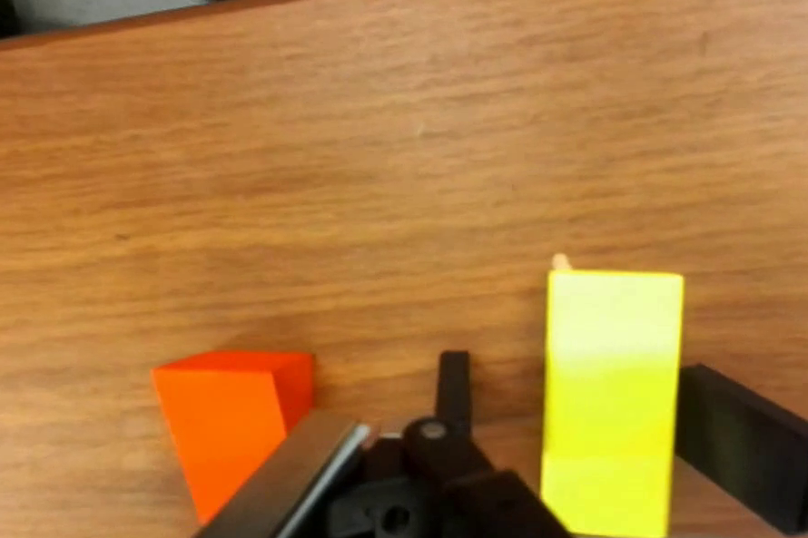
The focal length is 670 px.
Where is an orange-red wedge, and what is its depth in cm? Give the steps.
Location: (223, 408)
Edges: (174, 447), (313, 402)
Span in pixels = √((313 - 174)² + (447 - 402)²) = 146 px
Physical span ≈ 3.5 cm
Distance from the camera = focal length · physical span / span in pixels = 670 · 3.5 / 146 = 16.1 cm
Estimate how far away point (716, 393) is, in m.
0.14
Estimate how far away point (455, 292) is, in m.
0.17
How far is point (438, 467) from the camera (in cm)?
10.6
